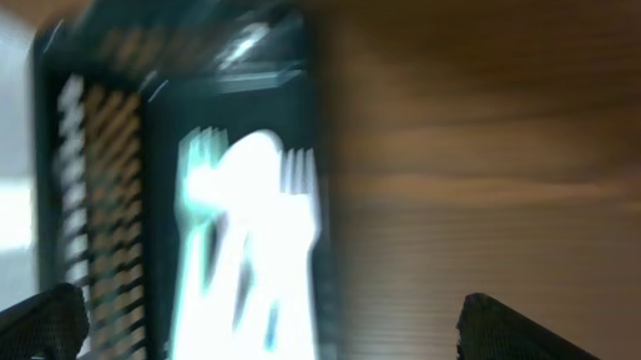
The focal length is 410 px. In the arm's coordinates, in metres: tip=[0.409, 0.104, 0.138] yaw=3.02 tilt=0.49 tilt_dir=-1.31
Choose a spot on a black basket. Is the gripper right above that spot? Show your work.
Black basket: pixel (141, 80)
Going straight down, the gripper lands at: (319, 237)
Gap right in the picture ≈ -0.100 m
Gap up in the picture ≈ 0.092 m
Picture right, in the arm's axes = (cos(yaw), sin(yaw)) = (cos(3.02), sin(3.02)) = (-0.993, 0.121)
Picture up, in the arm's axes = (-sin(yaw), cos(yaw)) = (-0.121, -0.993)
Move = gap right × picture right + gap up × picture up = -0.100 × (-0.993, 0.121) + 0.092 × (-0.121, -0.993) = (0.088, -0.103) m
New position = tip + move = (0.409, 0.104) + (0.088, -0.103) = (0.497, 0.001) m
Length of the move = √(0.088² + (-0.103)²) = 0.135 m
Lined up (within 0.02 m)? 0.135 ≥ 0.02, so no
